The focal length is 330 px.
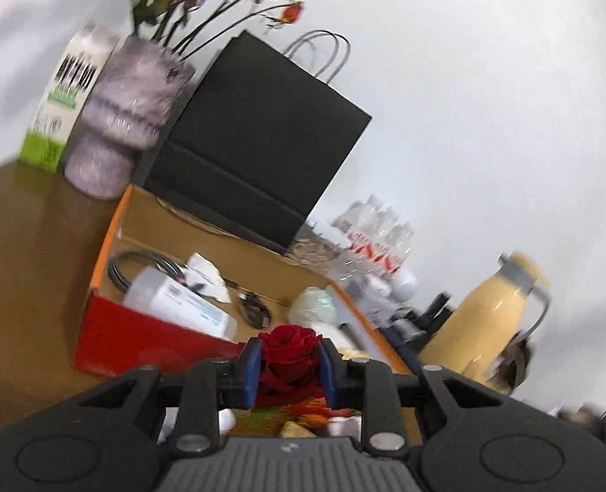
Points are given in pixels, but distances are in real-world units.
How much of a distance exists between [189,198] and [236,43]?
24.2 cm

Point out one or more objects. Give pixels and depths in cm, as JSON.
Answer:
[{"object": "red fabric rose", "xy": [290, 358], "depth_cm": 13.1}, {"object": "red-and-orange cardboard box", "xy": [152, 336], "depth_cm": 18.4}]

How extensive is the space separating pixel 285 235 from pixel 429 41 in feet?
1.73

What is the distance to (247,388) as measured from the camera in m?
0.09

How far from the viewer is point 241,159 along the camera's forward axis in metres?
0.48

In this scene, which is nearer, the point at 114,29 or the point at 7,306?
the point at 7,306

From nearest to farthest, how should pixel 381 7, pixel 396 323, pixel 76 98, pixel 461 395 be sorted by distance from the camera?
pixel 461 395, pixel 76 98, pixel 381 7, pixel 396 323

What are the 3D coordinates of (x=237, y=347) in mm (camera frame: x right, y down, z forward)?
(-44, 67, 210)

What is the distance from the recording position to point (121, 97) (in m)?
0.37

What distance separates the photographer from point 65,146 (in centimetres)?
40.3

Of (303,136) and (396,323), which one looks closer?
(303,136)

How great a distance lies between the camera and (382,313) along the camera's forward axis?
2.181 ft

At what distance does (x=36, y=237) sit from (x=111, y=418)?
31.1cm

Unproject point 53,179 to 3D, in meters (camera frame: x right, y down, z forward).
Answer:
(-0.365, -0.104, 0.381)

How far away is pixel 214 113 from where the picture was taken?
0.43 metres

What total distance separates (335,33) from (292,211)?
354 mm

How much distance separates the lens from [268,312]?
0.41m

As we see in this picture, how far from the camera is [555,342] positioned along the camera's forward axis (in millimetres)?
1380
